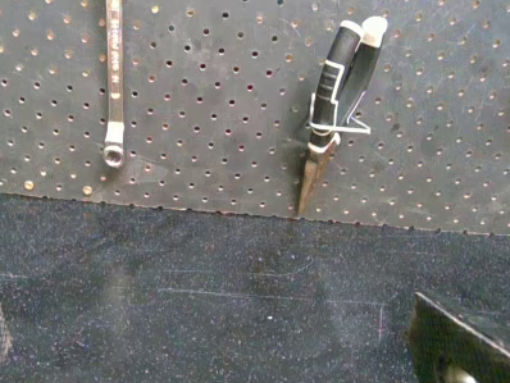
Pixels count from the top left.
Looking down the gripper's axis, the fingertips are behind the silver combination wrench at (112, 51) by 24.7 centimetres.
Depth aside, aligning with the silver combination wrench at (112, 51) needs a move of 7.2 centimetres to the left and 1.4 centimetres up.
